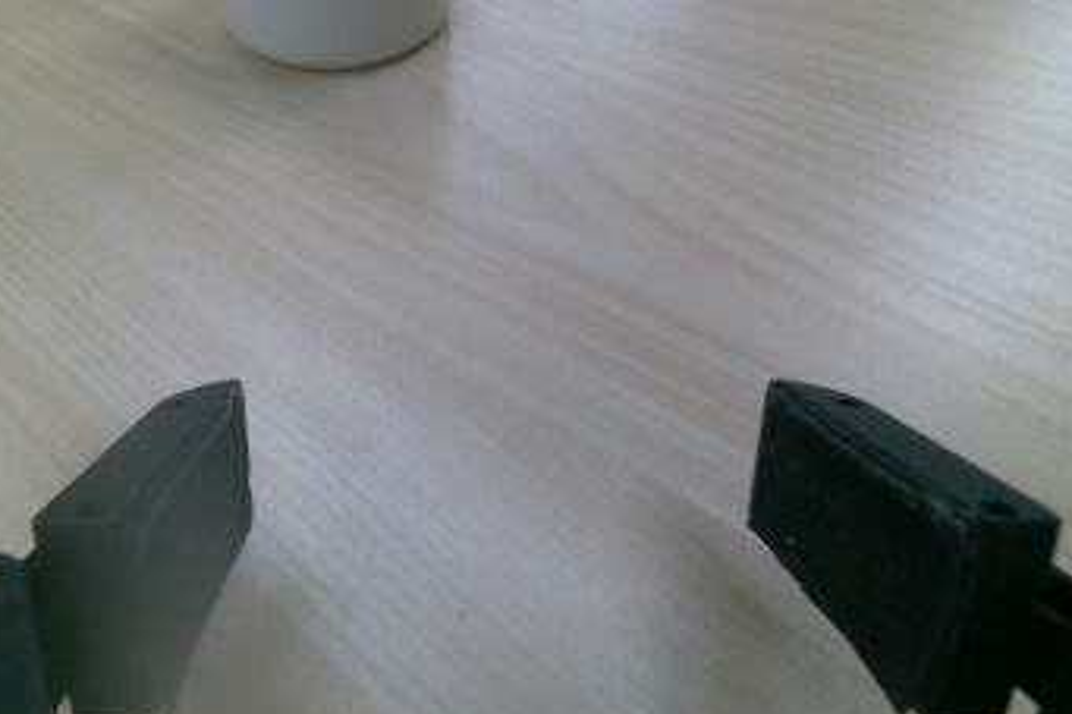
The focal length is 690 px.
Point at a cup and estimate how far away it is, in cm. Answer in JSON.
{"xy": [325, 36], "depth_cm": 18.3}
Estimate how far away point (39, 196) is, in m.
0.167
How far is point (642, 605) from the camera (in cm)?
10.8
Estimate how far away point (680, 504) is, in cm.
11.7
